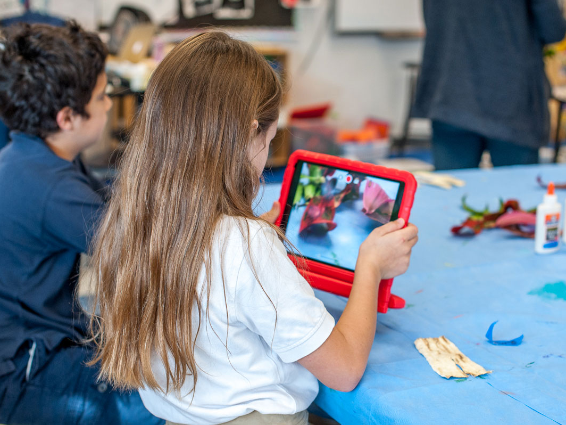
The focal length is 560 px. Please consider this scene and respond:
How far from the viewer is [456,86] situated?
6.75 feet

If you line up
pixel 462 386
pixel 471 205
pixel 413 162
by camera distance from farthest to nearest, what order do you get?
pixel 413 162, pixel 471 205, pixel 462 386

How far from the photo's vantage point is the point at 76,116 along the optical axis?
1192 mm

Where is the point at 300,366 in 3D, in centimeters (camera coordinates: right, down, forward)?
(2, 22, 79)

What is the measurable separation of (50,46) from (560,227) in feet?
3.92

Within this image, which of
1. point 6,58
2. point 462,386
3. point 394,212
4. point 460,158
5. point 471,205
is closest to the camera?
point 462,386

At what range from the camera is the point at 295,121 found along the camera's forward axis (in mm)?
4319

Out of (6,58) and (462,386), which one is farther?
(6,58)

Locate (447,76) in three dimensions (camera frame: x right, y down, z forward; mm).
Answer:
(605, -499, 2065)

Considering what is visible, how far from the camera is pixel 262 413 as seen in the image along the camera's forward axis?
771mm

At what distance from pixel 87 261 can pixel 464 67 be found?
153cm

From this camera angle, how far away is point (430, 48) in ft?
6.99

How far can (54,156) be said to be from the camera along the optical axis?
1.09m

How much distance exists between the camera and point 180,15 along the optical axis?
168 inches

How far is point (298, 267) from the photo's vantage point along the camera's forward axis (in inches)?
37.3

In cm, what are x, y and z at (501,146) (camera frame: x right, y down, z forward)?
(81, -25, 207)

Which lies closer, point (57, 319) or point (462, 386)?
point (462, 386)

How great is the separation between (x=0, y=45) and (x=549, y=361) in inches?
55.5

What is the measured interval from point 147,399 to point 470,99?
162 cm

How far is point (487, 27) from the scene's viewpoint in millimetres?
1959

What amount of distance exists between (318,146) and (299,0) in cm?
120

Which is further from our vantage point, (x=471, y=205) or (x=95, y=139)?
(x=471, y=205)

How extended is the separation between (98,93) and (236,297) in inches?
28.8
